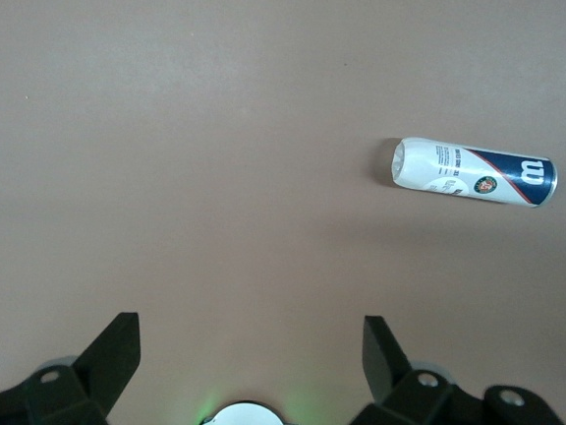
Q: The round green-orange logo lands on which side, left or right, if the image is flipped top-to-bottom?
A: right
Q: I want a half-size crop that includes the round green-orange logo. Which half do I discard, left or right?
A: left
